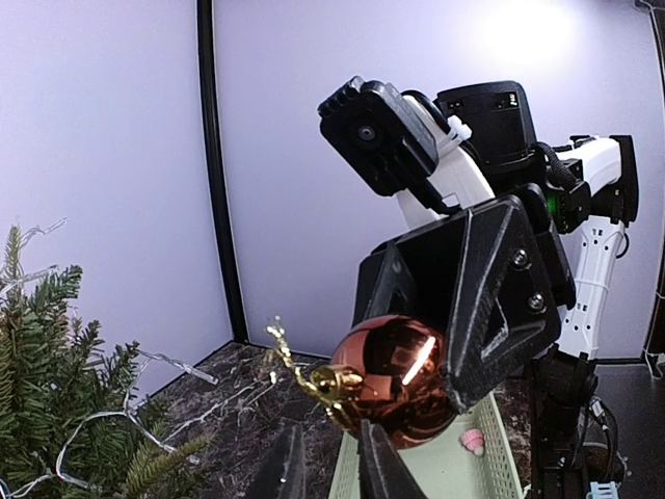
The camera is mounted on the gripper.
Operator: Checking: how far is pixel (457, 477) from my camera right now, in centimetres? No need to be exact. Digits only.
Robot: 40
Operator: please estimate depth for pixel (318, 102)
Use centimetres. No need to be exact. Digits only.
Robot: 72
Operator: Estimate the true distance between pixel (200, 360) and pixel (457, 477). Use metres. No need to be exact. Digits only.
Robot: 0.66
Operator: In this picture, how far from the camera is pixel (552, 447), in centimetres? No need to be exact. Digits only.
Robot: 39
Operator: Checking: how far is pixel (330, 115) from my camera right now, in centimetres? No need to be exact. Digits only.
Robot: 14
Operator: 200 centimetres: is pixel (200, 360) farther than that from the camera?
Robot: Nope
